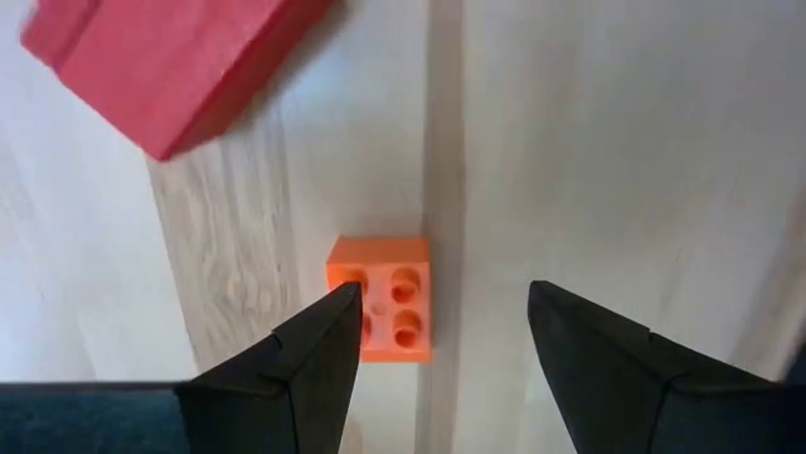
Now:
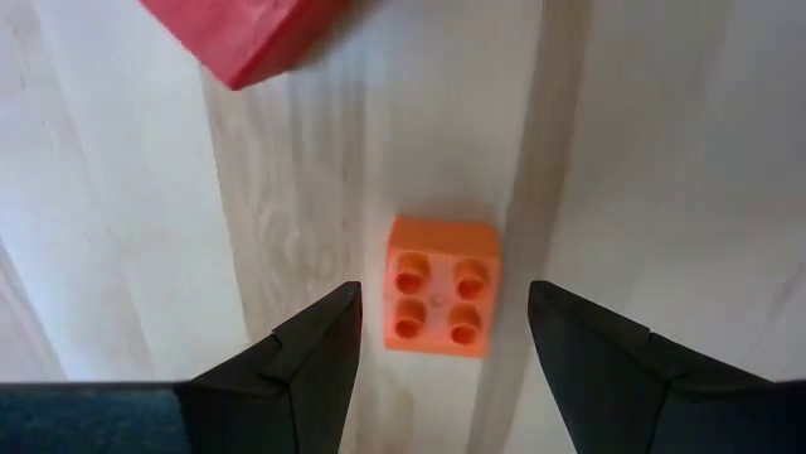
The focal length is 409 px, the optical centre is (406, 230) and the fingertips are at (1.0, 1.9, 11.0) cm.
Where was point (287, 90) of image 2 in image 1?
[219, 152]
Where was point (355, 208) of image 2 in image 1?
[287, 248]
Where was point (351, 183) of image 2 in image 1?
[281, 226]
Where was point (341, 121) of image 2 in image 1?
[268, 173]
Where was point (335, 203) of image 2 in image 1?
[269, 245]
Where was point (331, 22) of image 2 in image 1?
[253, 92]
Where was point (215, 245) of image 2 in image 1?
[164, 293]
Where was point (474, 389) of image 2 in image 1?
[415, 395]
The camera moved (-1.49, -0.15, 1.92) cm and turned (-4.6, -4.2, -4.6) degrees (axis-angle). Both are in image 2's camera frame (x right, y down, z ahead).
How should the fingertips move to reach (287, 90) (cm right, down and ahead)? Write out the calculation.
Same point in image 1: (219, 152)
Lens distortion: small
With the camera's turn undone = (219, 152) rotated by (4.6, 4.2, 4.6) degrees = (259, 107)
Parallax in x = 259 - 287 = -28 px
Pixels from centre = 259 - 406 = -147 px
Depth = (focal length · move right - pixels from centre · move ahead) / parallax = (409 · (-1.49) - (-147) · 1.92) / (-28) = (-609.41 - (-282.24)) / (-28) = -327.17 / (-28) = 11.7 cm
Right of the camera = (x - centre x) · depth / focal length = (287 - 406) · 11.7 / 409 = -3.4 cm
Down from the camera = (y - centre y) · depth / focal length = (90 - 230) · 11.7 / 409 = -4.0 cm
From the fingertips = (right, down, depth) - fingertips = (-3.4, -4.0, 11.7) - (1.0, 1.9, 11.0) = (-4.4, -5.9, 0.7) cm
Between the fingers? no
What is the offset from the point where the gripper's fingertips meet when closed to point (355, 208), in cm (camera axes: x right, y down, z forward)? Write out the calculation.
Same point in image 1: (287, 248)
Lens distortion: small
With the camera's turn undone = (287, 248) rotated by (4.6, 4.2, 4.6) degrees = (319, 207)
Parallax in x = 319 - 355 = -36 px
Pixels from centre = 319 - 406 = -87 px
Depth = (focal length · move right - pixels from centre · move ahead) / parallax = (409 · (-1.49) - (-87) · 1.92) / (-36) = (-609.41 - (-167.04)) / (-36) = -442.37 / (-36) = 12.3 cm
Right of the camera = (x - centre x) · depth / focal length = (355 - 406) · 12.3 / 409 = -1.5 cm
Down from the camera = (y - centre y) · depth / focal length = (208 - 230) · 12.3 / 409 = -0.7 cm
From the fingertips = (right, down, depth) - fingertips = (-1.5, -0.7, 12.3) - (1.0, 1.9, 11.0) = (-2.5, -2.6, 1.3) cm
Between the fingers? no
